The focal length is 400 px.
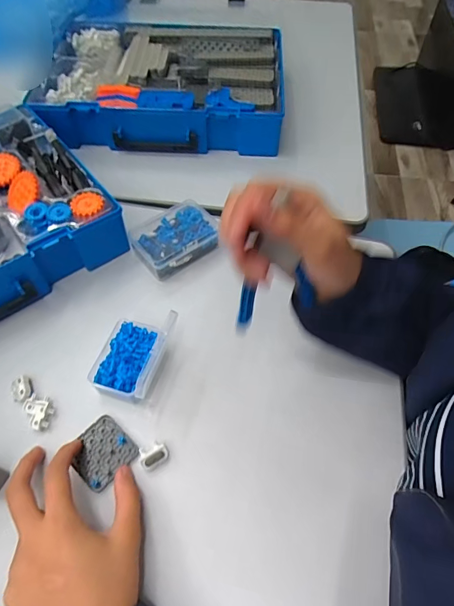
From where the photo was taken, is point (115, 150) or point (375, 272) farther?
point (115, 150)

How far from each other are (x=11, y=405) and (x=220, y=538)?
23.0cm

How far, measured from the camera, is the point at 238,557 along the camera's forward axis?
319mm

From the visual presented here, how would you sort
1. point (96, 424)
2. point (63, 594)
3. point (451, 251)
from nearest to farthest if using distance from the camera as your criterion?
point (63, 594) < point (96, 424) < point (451, 251)

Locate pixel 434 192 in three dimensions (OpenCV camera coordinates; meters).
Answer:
(0.752, -0.402, 1.464)

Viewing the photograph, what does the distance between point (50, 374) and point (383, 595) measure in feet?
1.130

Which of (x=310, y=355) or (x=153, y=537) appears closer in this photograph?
(x=153, y=537)

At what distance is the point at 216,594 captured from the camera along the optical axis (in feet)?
0.999

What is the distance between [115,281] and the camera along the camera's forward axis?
47.0 cm

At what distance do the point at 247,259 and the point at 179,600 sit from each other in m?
0.259

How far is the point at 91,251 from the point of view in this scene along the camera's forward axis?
45.9 centimetres

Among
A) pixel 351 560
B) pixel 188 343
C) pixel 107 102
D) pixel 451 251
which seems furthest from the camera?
pixel 451 251

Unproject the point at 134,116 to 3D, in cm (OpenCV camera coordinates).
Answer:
(-12.7, -25.7, 55.7)

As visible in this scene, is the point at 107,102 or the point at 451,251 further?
the point at 451,251

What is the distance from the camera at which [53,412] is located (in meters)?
0.378

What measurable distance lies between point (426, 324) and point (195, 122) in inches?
15.87

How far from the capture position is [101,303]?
0.459 metres

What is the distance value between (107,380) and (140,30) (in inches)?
24.60

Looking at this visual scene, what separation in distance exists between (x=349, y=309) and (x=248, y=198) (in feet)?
0.411

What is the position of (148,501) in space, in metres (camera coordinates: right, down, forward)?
(-0.066, 0.166, 0.338)

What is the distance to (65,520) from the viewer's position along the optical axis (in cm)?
28.6

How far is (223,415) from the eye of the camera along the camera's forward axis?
1.245ft

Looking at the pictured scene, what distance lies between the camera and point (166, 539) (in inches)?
12.73
